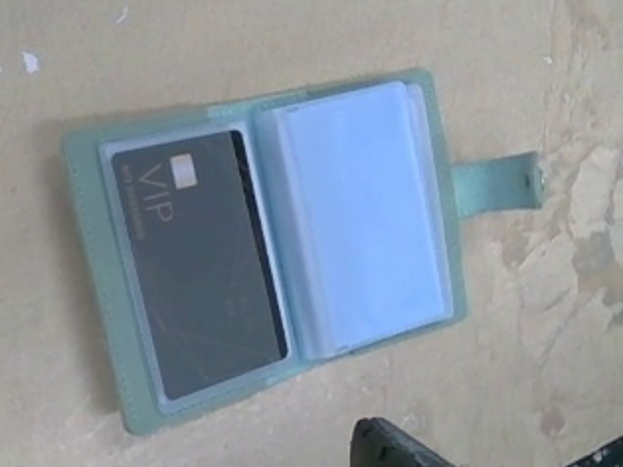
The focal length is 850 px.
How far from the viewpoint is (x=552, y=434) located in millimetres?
394

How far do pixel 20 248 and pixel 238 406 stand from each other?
0.10m

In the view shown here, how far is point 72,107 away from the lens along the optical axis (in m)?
0.28

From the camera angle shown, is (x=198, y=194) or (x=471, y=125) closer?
(x=198, y=194)

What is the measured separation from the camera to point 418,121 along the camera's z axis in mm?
340

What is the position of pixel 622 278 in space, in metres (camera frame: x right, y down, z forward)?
(0.140, 0.021, 0.413)

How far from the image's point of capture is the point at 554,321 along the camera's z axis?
39.3 cm

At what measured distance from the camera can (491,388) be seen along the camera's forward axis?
1.236 ft

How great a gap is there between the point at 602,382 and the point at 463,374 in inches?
3.13

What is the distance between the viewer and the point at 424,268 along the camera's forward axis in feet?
1.11

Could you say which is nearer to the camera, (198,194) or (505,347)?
(198,194)

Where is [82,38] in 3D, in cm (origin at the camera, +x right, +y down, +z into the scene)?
(-7.9, -6.6, 28.6)

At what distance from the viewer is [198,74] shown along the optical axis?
0.31 meters

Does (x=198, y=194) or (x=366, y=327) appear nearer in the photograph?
(x=198, y=194)

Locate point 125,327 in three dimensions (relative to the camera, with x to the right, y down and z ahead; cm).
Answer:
(-6.2, 3.1, 27.6)

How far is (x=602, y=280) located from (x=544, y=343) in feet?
0.14

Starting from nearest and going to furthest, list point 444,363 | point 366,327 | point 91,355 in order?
point 91,355 → point 366,327 → point 444,363

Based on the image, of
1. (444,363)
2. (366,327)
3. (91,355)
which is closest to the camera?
(91,355)

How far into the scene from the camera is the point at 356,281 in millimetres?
325

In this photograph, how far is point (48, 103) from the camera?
0.920 feet

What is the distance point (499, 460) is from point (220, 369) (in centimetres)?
15.1

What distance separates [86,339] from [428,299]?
0.13 m

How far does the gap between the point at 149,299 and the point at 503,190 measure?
0.15m
